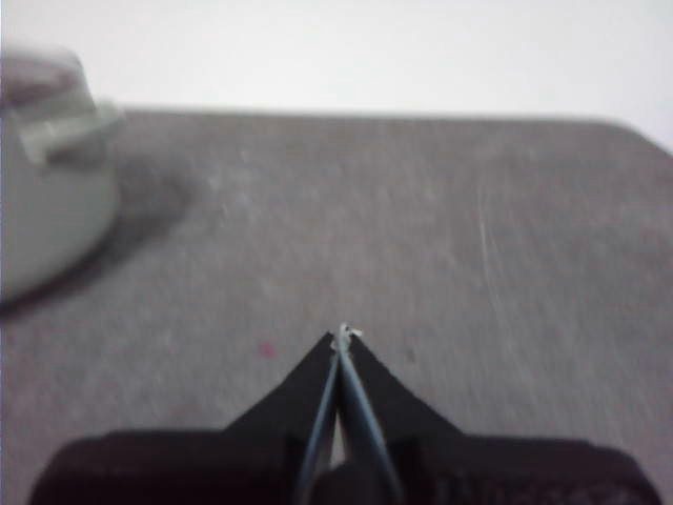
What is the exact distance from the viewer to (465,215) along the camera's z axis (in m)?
0.453

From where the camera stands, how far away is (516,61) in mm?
682

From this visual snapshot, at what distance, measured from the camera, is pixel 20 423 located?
24.7 centimetres

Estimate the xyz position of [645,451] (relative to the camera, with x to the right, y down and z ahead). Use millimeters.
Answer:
(152, 102, 240)

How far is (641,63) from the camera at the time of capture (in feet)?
2.215

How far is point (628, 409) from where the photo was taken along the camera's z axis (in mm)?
261

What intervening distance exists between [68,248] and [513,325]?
305mm

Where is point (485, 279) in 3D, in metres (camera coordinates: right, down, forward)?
(0.107, 0.022, 0.363)

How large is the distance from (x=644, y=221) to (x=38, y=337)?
501 millimetres

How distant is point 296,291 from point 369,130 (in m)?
0.380

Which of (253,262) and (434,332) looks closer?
(434,332)

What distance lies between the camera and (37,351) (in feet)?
0.949

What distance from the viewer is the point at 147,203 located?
45.9 cm

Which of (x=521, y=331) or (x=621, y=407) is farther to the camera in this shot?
(x=521, y=331)

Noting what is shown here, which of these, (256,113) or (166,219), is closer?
(166,219)

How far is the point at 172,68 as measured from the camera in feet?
2.322

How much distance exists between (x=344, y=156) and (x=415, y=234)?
198mm

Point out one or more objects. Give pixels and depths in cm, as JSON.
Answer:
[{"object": "pot", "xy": [47, 180], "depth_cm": 29.7}]
